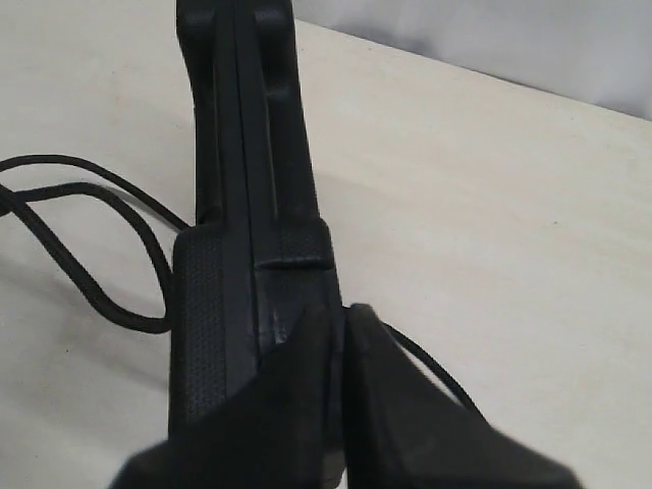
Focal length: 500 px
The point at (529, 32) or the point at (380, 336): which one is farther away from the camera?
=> the point at (529, 32)
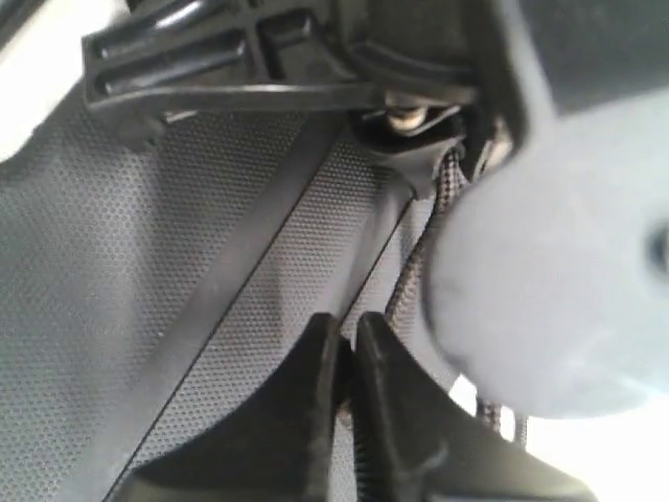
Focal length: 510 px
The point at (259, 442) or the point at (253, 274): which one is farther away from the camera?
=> the point at (253, 274)
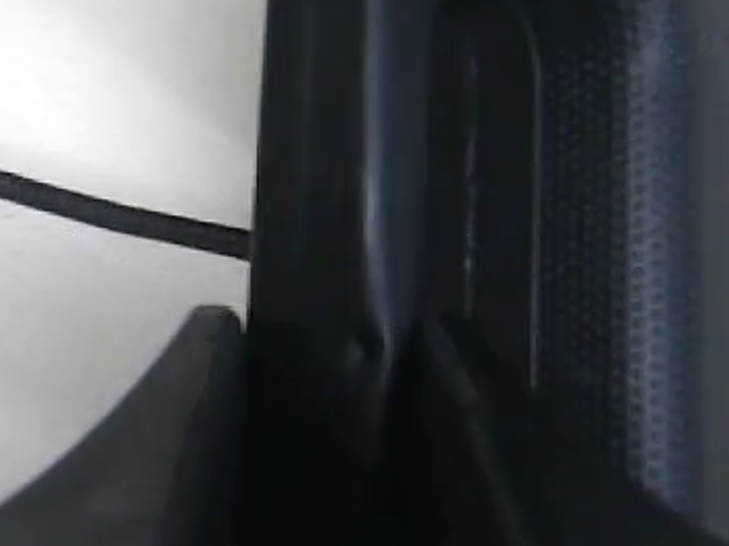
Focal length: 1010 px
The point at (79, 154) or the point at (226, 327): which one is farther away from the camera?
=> the point at (79, 154)
